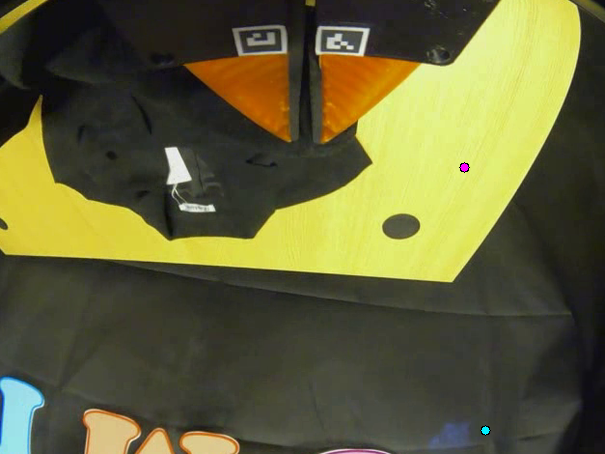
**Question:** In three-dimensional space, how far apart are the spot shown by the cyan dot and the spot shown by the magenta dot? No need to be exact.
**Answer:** ~0.57 m

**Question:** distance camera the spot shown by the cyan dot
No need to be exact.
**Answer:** ~0.40 m

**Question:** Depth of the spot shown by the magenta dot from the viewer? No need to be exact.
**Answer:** ~0.30 m

